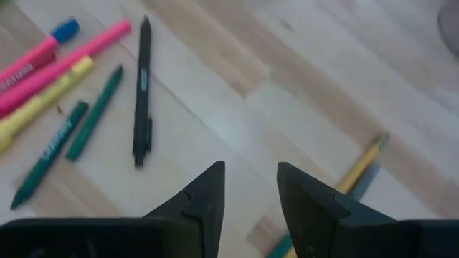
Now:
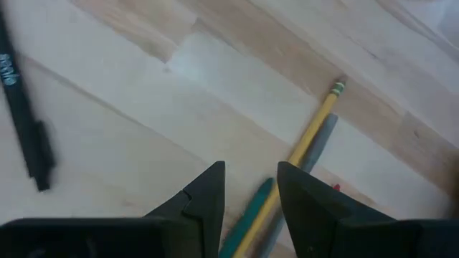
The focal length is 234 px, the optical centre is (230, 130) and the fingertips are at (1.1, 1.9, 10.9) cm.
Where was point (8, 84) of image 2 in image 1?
[141, 89]
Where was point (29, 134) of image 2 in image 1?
[141, 124]
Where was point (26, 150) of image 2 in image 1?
[136, 134]
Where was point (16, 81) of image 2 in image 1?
[146, 88]
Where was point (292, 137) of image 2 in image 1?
[338, 173]
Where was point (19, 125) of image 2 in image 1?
[138, 116]
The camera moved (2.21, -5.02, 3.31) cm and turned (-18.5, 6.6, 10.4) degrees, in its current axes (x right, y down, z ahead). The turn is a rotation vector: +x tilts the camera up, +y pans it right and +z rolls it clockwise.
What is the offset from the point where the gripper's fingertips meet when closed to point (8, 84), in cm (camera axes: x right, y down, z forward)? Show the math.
Match in image 1: (141, 89)
Lens distortion: small
Corrected for the turn = (141, 89) rotated by (18.5, -6.6, -10.4) degrees = (82, 22)
Parallax in x = 82 - 8 = 74 px
Pixels from centre = 82 - 230 = -148 px
Depth = (focal length * move right - pixels from centre * move ahead) / parallax = (234 * 2.21 - (-148) * 3.31) / 74 = (517.14 - (-489.88)) / 74 = 1007.02 / 74 = 13.6 cm
Right of the camera = (x - centre x) * depth / focal length = (8 - 230) * 13.6 / 234 = -12.9 cm
Down from the camera = (y - centre y) * depth / focal length = (84 - 130) * 13.6 / 234 = -2.7 cm
Offset = (right, down, depth) - fingertips = (-12.9, -2.7, 13.6) - (1.1, 1.9, 10.9) = (-14.0, -4.6, 2.7) cm
If I closed now, would that point be between the fingertips? no
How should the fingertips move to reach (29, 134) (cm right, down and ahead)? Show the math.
Match in image 1: (141, 124)
Lens distortion: small
Corrected for the turn = (141, 124) rotated by (18.5, -6.6, -10.4) degrees = (96, 64)
Parallax in y = 64 - 134 = -70 px
Pixels from centre = 64 - 130 = -66 px
Depth = (focal length * move down - pixels from centre * move ahead) / parallax = (234 * (-5.02) - (-66) * 3.31) / (-70) = (-1174.68 - (-218.46)) / (-70) = -956.22 / (-70) = 13.7 cm
Right of the camera ~ -12.0 cm
Down from the camera ~ 0.2 cm
Offset = (right, down, depth) - fingertips = (-12.0, 0.2, 13.7) - (1.1, 1.9, 10.9) = (-13.1, -1.7, 2.8) cm
If I closed now, would that point be between the fingertips? no
